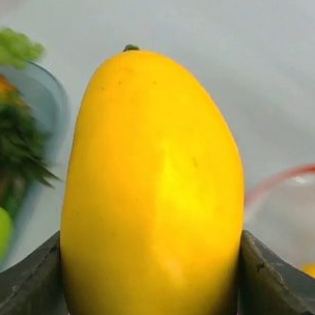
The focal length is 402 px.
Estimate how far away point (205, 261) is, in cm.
10.6
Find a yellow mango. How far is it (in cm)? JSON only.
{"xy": [150, 220], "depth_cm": 10.0}
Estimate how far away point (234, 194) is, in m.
0.119
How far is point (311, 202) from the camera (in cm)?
53.0
